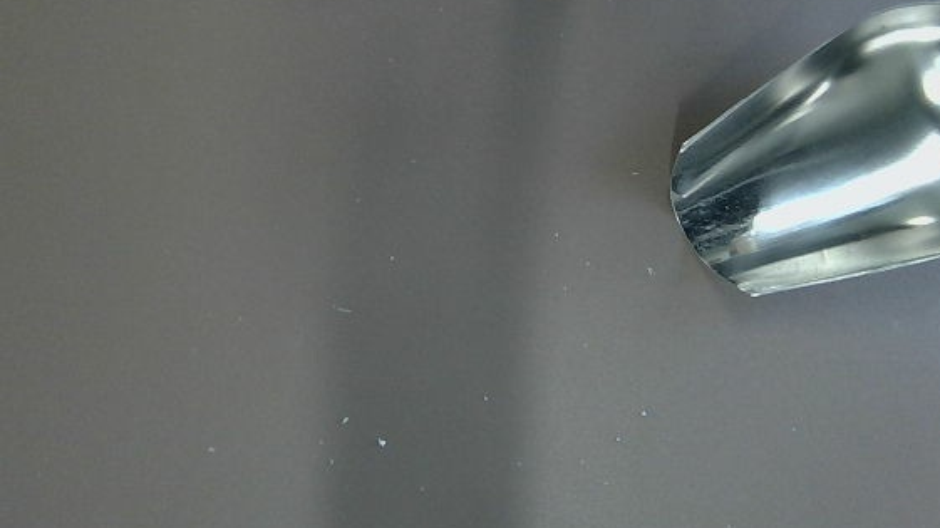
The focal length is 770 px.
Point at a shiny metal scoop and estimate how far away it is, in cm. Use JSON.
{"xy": [910, 138], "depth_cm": 30.9}
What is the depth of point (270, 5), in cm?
35.6
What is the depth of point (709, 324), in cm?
34.5
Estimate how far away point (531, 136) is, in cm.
34.9
